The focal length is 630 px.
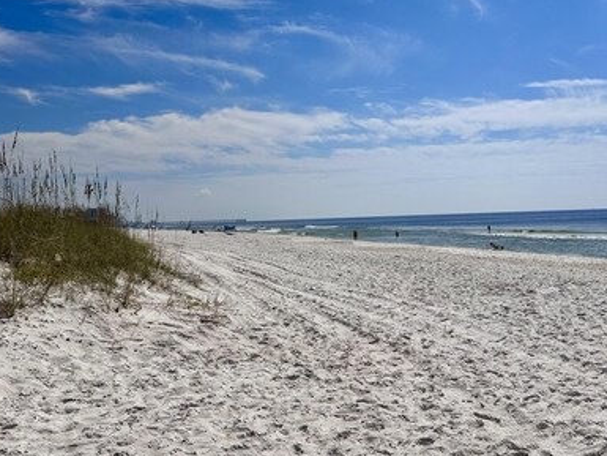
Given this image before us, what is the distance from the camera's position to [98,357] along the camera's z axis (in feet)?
21.3

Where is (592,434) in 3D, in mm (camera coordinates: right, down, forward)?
(2140, 1530, 4644)

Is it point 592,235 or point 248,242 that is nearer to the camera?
point 248,242

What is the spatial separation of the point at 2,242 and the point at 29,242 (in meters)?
0.34

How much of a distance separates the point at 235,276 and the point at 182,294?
4636 millimetres

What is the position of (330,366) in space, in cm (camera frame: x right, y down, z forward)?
(29, 146, 672)

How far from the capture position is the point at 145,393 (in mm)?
5603

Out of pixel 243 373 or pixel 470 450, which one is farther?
pixel 243 373

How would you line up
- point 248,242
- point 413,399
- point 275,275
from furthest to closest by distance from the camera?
point 248,242 → point 275,275 → point 413,399

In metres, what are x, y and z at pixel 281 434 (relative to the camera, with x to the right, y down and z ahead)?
(-0.15, 1.52, 4.75)

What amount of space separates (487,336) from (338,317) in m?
2.32

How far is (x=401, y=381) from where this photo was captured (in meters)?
6.18

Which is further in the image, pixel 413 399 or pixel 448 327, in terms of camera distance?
pixel 448 327

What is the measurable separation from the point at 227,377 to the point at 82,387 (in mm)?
1299

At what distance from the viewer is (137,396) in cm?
551

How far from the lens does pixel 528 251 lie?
95.0ft

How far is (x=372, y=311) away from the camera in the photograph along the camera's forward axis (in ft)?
33.7

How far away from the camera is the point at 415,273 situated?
16.7m

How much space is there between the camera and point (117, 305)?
26.9ft

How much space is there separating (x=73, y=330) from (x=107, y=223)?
6.72 meters

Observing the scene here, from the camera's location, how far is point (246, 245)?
101ft

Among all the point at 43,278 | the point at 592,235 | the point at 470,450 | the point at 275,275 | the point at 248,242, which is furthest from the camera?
the point at 592,235

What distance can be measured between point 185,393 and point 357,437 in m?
1.73
